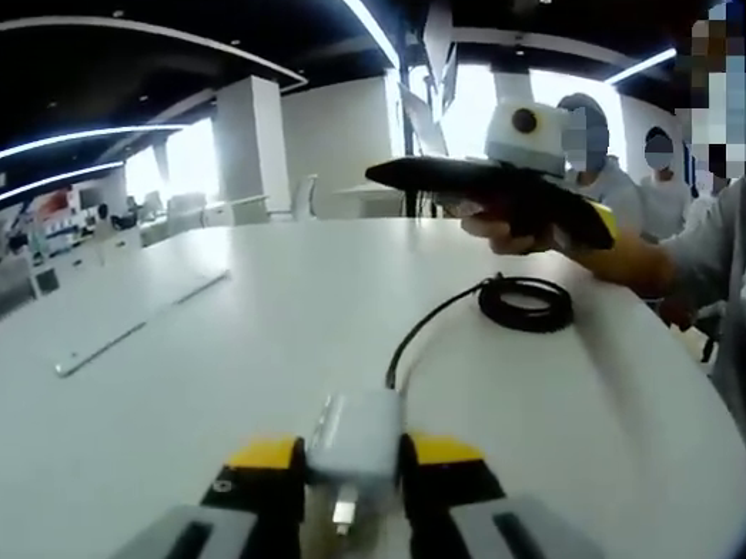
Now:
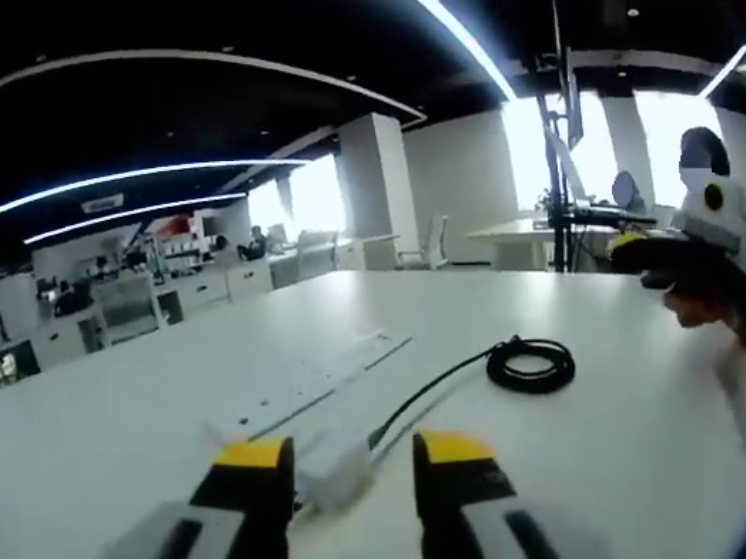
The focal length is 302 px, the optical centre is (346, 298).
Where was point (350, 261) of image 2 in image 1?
[219, 222]
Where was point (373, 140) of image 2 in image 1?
[250, 103]
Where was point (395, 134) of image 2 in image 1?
[274, 98]
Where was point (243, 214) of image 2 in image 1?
[120, 184]
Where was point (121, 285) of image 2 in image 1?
[4, 270]
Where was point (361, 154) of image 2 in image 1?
[238, 117]
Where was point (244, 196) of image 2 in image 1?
[121, 164]
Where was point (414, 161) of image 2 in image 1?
[291, 125]
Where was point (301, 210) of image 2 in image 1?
[176, 175]
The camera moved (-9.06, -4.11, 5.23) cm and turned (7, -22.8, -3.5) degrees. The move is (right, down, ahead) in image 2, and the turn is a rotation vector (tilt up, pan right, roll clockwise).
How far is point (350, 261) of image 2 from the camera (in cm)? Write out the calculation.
Match in image 1: (219, 222)
Lens distortion: too large to triangulate
Estimated depth ~ 320.3 cm
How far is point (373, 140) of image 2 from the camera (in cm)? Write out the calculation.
Match in image 1: (250, 103)
Lens distortion: too large to triangulate
Estimated depth ~ 415.5 cm
